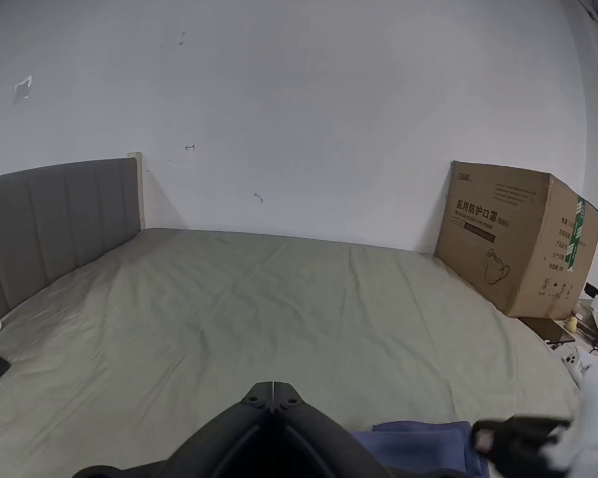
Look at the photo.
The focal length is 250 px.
range to the spot at pixel x=367, y=337:
19.3 inches
estimated depth of the spot at pixel x=377, y=423:
11.3 inches
the spot at pixel x=296, y=355 distance to camera:
16.3 inches
farther of the spot at pixel x=282, y=255 and the spot at pixel x=460, y=404:
the spot at pixel x=282, y=255
range the spot at pixel x=91, y=316 to the spot at pixel x=460, y=404:
29.9 inches
range delta the spot at pixel x=368, y=268 minus the spot at pixel x=91, y=316:
18.4 inches
